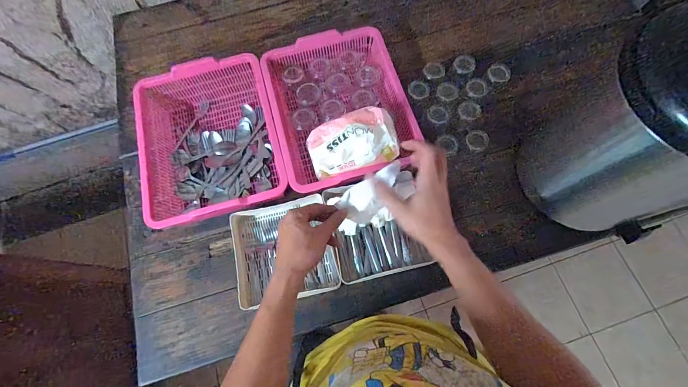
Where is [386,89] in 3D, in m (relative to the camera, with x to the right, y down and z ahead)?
(0.108, -0.261, 0.790)

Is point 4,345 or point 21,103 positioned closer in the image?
point 4,345

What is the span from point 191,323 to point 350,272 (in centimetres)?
36.8

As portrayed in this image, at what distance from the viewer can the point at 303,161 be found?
31.53 inches

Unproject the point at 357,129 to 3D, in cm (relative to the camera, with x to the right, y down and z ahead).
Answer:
(2.7, -12.8, 62.8)

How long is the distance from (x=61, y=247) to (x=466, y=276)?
1.967 meters

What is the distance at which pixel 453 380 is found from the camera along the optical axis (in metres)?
0.315

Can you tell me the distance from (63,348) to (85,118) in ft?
3.370

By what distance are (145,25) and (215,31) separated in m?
0.210

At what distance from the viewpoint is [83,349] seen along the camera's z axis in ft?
2.939

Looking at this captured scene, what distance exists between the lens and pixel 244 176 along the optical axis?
761 millimetres

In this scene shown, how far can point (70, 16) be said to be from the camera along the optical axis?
3.380 ft

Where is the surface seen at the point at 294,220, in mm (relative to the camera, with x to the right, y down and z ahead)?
(-70, 39, 445)

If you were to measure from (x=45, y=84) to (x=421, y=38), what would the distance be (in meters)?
1.416

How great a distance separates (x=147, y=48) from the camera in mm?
968

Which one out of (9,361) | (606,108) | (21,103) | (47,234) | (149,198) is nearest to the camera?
(606,108)

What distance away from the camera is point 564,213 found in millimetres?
653

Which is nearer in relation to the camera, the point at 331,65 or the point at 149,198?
the point at 149,198

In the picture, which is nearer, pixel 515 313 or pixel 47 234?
pixel 515 313

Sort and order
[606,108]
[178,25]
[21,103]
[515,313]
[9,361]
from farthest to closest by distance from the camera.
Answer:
1. [21,103]
2. [178,25]
3. [9,361]
4. [606,108]
5. [515,313]

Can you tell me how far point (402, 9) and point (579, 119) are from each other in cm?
65.6

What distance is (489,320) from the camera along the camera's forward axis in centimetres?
39.3

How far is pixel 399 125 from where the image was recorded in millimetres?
769
